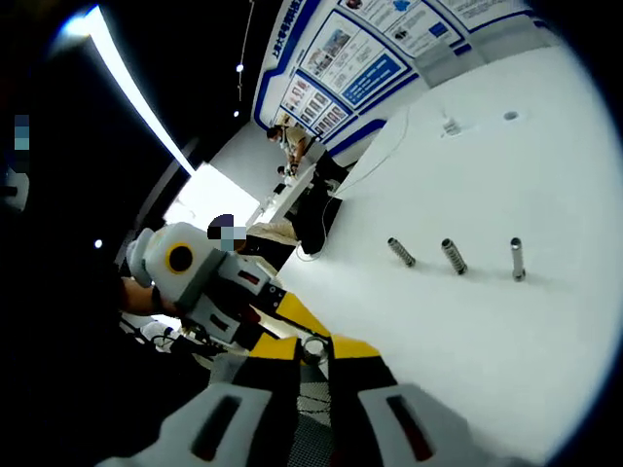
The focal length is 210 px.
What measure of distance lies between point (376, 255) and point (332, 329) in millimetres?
158

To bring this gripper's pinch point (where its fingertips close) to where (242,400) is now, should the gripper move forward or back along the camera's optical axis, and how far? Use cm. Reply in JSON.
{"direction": "back", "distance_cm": 7.9}

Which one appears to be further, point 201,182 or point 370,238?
point 201,182

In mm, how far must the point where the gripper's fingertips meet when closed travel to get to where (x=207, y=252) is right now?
122

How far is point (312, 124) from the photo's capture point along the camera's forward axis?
323.9cm

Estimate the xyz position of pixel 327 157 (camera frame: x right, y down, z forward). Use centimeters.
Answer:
(14.7, -101.4, 233.2)

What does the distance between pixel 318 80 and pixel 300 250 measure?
270.9 centimetres

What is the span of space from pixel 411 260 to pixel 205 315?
0.27 metres

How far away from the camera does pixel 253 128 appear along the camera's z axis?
4218mm

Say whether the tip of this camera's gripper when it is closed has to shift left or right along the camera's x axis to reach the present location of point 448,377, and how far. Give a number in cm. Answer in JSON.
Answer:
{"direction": "right", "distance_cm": 13.0}

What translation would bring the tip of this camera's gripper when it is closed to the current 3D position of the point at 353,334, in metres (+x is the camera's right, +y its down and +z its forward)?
(0.055, 0.083, 0.165)

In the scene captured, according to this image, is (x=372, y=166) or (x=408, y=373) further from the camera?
(x=372, y=166)

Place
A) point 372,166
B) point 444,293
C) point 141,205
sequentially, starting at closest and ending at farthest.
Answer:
point 444,293 → point 372,166 → point 141,205

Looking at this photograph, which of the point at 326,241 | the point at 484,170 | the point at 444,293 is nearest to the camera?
the point at 444,293

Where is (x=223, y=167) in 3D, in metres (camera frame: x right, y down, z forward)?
(-2.032, -1.619, 4.009)

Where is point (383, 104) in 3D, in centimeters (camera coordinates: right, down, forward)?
(85.3, -172.1, 206.7)

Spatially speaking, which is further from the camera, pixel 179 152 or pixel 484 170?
pixel 179 152

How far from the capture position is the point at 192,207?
376.5 cm

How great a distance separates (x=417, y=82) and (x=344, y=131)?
64.21 inches

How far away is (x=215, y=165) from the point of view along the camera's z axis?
3.94 metres

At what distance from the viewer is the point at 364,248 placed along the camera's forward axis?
16.57 inches

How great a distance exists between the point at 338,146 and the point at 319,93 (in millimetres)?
1139

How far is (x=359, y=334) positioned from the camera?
282 millimetres

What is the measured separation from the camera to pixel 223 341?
14.4 cm

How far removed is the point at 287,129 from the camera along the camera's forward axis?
2.14 metres

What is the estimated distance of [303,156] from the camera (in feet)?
7.37

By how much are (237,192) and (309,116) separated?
2.18 m
